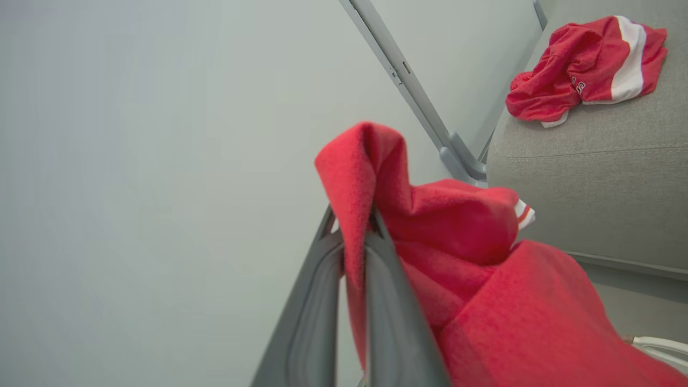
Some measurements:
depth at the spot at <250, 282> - 48 cm
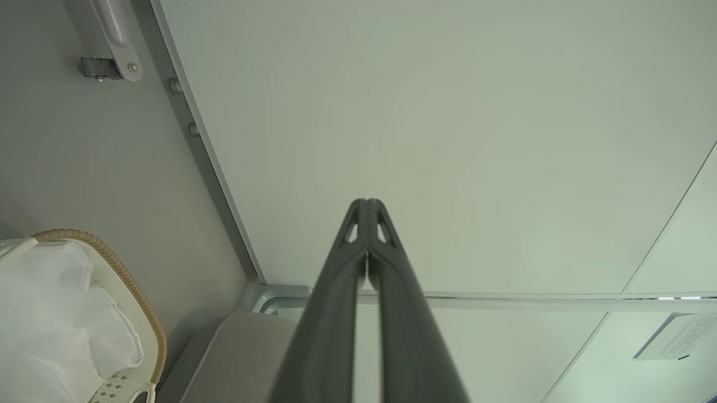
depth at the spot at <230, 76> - 57 cm
